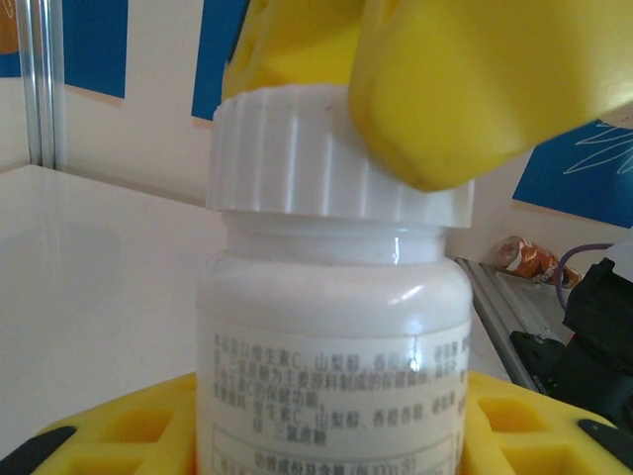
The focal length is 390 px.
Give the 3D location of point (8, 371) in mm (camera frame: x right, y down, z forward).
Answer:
(-225, 98, 281)

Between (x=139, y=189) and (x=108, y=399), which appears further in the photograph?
(x=139, y=189)

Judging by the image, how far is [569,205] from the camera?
2.077ft

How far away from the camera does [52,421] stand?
256 mm

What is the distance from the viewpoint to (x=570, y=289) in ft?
2.127

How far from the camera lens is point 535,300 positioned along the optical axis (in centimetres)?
59.8

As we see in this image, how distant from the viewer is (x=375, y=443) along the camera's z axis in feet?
0.163

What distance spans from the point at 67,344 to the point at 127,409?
307mm

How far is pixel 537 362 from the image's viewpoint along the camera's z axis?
0.430 m

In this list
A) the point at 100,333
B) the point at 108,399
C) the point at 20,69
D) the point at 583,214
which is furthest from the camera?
the point at 583,214

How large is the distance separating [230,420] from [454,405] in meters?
0.032

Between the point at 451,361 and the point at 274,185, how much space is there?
3.5 cm

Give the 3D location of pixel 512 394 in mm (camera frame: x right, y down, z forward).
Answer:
(36, 29, 71)

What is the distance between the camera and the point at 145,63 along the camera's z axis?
59.9 centimetres

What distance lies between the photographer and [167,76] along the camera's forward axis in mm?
604

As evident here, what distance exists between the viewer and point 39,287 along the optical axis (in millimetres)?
368

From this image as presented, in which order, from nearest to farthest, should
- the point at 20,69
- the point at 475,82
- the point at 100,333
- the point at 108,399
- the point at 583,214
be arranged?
the point at 475,82 → the point at 108,399 → the point at 100,333 → the point at 20,69 → the point at 583,214

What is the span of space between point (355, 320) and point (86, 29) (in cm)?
72.2

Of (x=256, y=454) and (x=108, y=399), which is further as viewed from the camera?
(x=108, y=399)

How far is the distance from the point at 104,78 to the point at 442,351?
2.339 ft

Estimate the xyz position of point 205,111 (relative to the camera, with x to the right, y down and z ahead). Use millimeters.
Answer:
(-179, -200, 619)

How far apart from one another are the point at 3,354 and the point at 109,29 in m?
0.504

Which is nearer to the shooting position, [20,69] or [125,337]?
[125,337]
